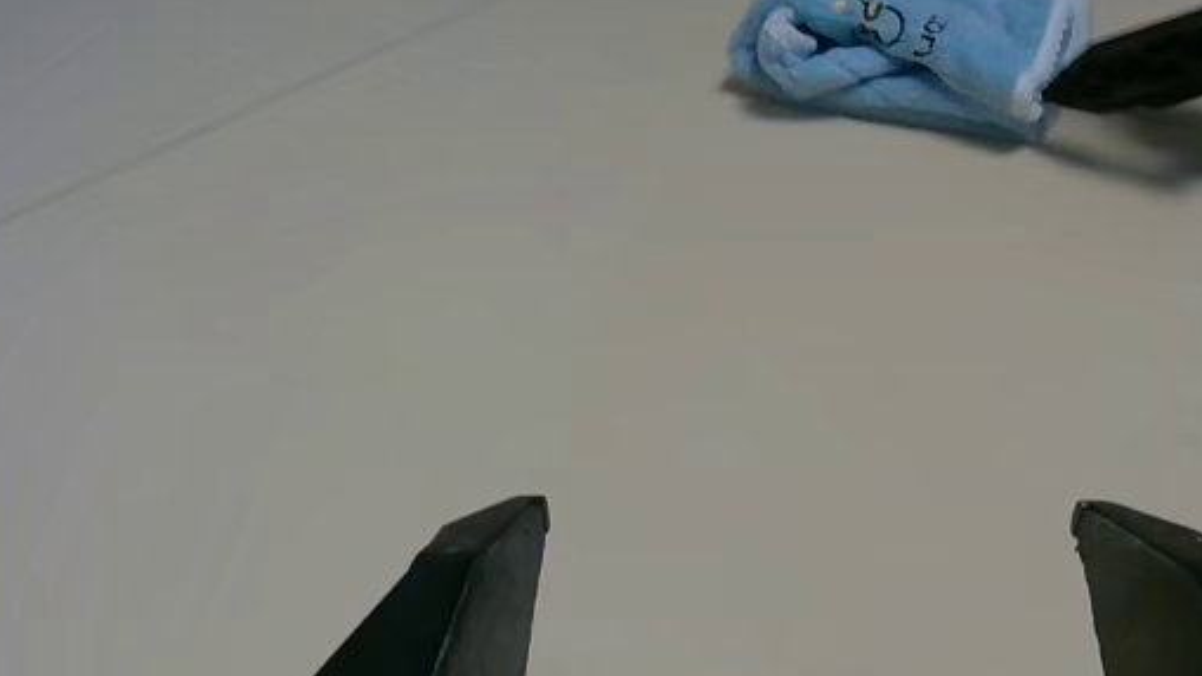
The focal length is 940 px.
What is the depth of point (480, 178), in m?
0.39
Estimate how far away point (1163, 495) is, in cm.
25.7
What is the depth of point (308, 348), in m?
0.30
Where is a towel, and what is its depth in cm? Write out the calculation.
Position in the image: (912, 36)
Edge pixels: (749, 9), (1065, 64)
Apparent size = √((1065 − 749)² + (64 − 9)²) = 321 px
Real size ≈ 14.6 cm
Distance = focal length × real size / apparent size = 940 × 14.6 / 321 = 42.8 cm
